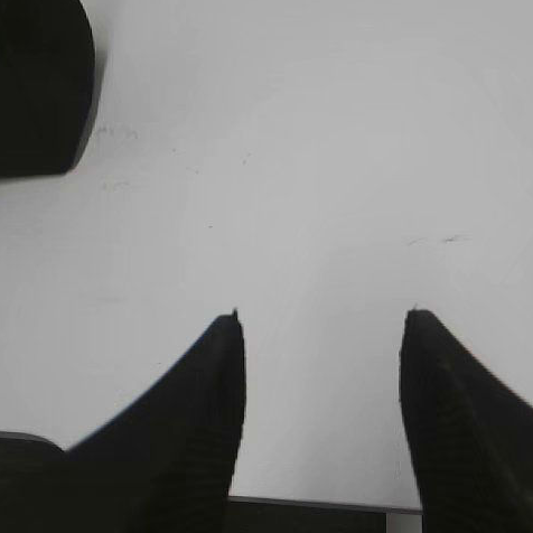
Should the arm shift up or down, in the image from its camera, to be aimed at the bag at (27,86)? up
In gripper-forward terms, how far away is the bag at (27,86) from the tips? 27.9 cm
Must the end effector translate rightward to align with the bag at (27,86)? True or false? false
